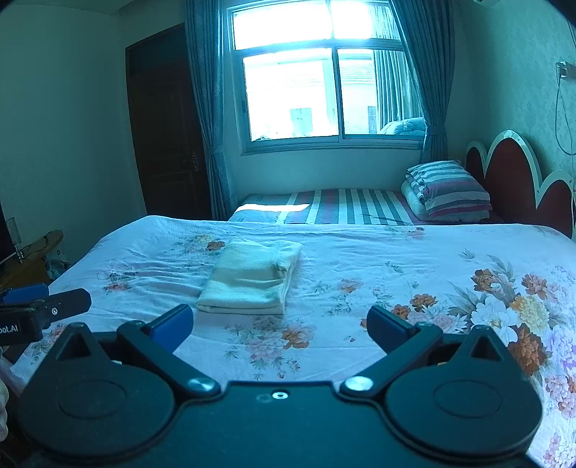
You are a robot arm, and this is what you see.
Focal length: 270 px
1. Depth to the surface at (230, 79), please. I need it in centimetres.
205.5 cm
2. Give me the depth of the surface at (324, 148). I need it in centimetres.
221.0 cm
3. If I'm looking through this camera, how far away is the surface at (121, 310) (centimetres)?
55.8 cm
